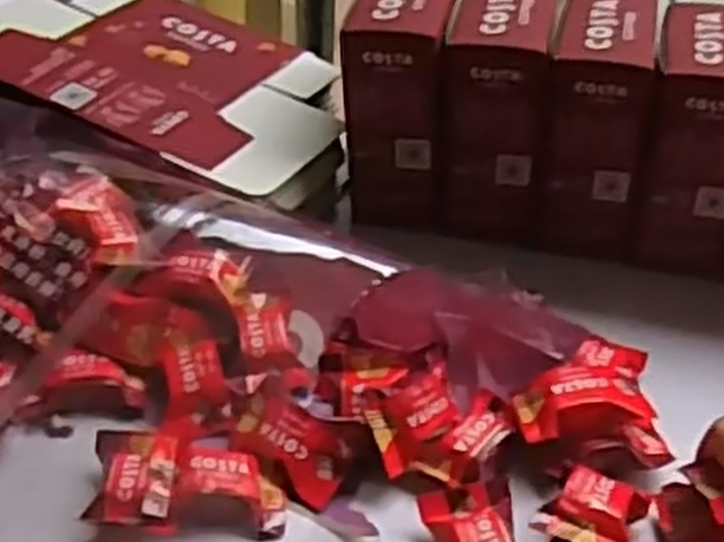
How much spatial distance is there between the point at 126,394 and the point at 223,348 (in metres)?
0.05

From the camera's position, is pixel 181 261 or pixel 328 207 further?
pixel 328 207

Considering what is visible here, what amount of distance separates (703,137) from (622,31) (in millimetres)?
71

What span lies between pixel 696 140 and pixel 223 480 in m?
0.29

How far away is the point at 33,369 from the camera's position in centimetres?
47.9

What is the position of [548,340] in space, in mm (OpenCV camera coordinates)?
(86, 32, 468)

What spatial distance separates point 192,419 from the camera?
18.37 inches

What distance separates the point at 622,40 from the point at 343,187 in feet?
0.60

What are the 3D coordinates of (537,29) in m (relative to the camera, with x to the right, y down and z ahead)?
(0.092, -0.126, 0.530)

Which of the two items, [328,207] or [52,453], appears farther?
[328,207]

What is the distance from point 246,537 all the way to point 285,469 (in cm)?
3.4

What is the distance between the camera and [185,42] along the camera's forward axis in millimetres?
619

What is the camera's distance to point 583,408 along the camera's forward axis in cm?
44.4

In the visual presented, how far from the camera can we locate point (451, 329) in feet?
1.58

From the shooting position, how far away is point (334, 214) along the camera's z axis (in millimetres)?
611

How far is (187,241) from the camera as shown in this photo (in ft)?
1.66

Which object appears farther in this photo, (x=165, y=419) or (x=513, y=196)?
(x=513, y=196)

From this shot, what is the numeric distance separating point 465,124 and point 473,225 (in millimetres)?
68

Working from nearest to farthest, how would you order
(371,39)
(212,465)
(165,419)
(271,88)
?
(212,465)
(165,419)
(371,39)
(271,88)

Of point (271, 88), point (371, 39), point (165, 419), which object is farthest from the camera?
point (271, 88)

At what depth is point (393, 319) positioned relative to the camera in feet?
1.57

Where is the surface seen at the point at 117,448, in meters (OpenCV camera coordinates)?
(-0.105, 0.076, 0.442)

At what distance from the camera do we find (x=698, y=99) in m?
0.50
